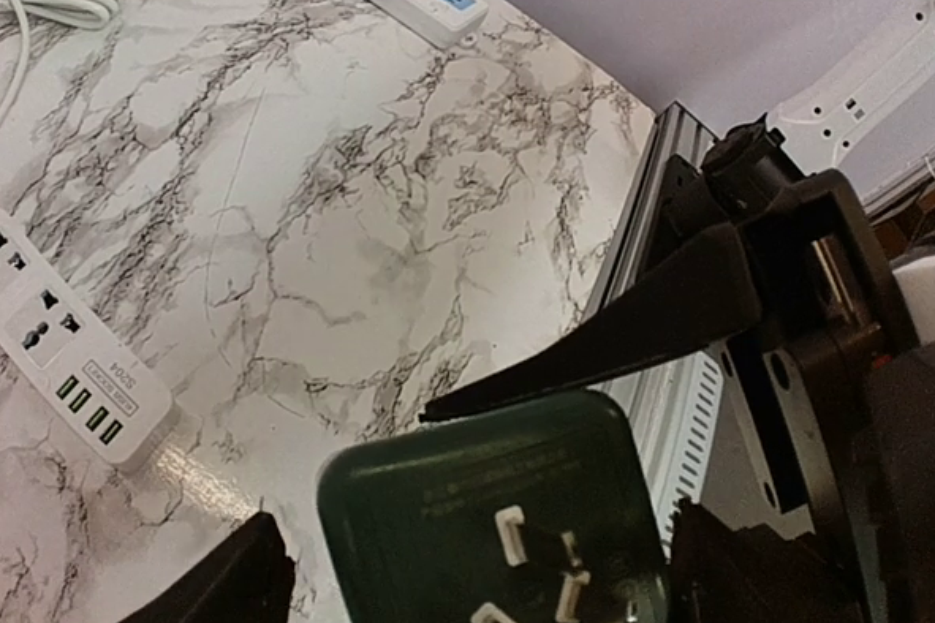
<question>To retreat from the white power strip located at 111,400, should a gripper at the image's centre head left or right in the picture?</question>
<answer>Right.</answer>
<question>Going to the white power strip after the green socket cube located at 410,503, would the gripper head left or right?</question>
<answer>Left.</answer>
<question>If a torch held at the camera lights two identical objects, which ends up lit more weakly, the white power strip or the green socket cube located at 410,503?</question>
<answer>The white power strip.</answer>
